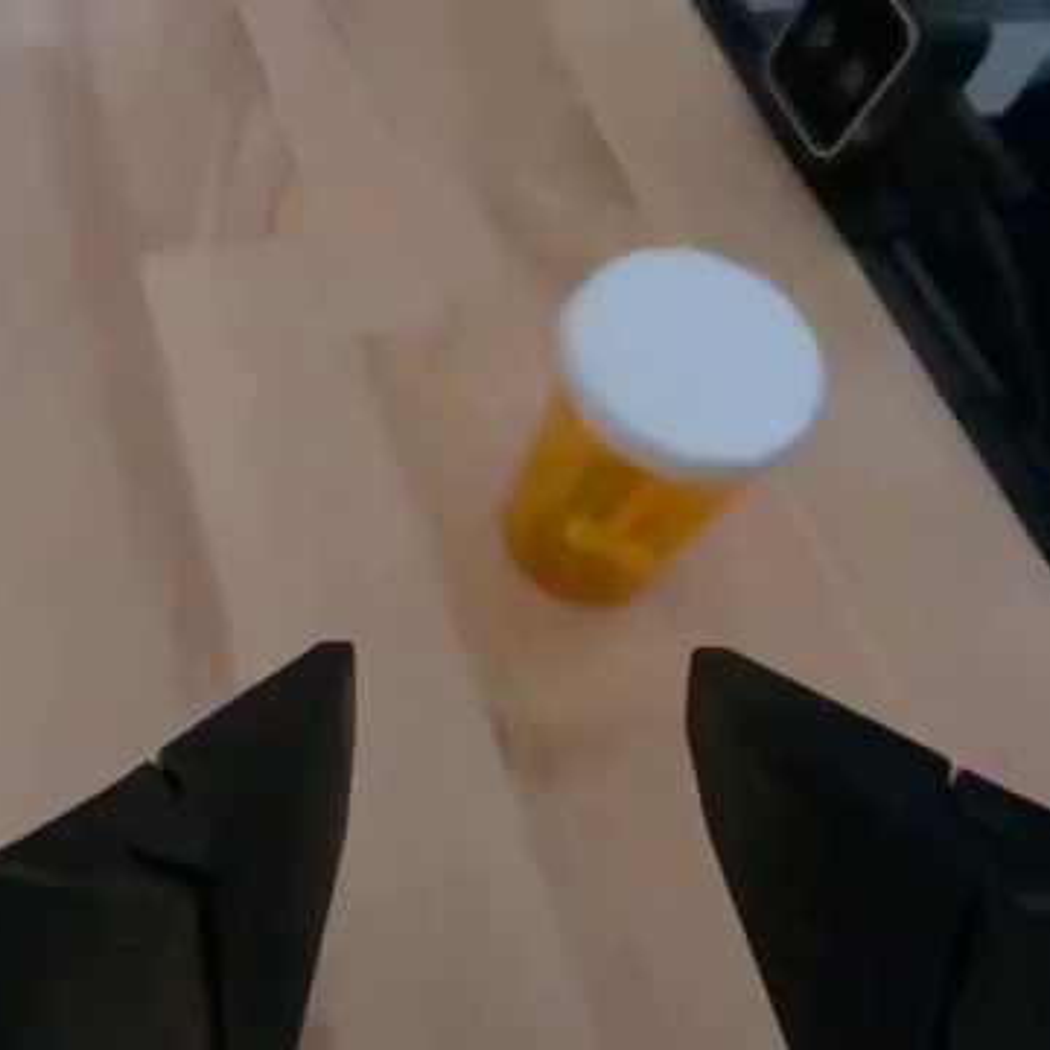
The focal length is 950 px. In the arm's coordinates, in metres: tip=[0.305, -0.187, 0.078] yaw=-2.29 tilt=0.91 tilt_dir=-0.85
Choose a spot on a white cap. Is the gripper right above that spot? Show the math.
White cap: pixel (692, 368)
Going straight down, the gripper lands at: (433, 861)
Offset right in the picture: about 0.032 m
Offset up in the picture: about 0.065 m
Picture right, in the arm's axes = (cos(yaw), sin(yaw)) = (cos(-2.29), sin(-2.29)) = (-0.659, -0.752)
Picture up, in the arm's axes = (-sin(yaw), cos(yaw)) = (0.752, -0.659)
Move = offset right * picture right + offset up * picture up = 0.032 * (-0.659, -0.752) + 0.065 * (0.752, -0.659) = (0.028, -0.067) m
Target = tip + move = (0.305, -0.187) + (0.028, -0.067) = (0.333, -0.254) m
Distance to move = sqrt(0.028^2 + (-0.067)^2) = 0.073 m
Lined up (within 0.02 m)? 0.073 >= 0.02, so no
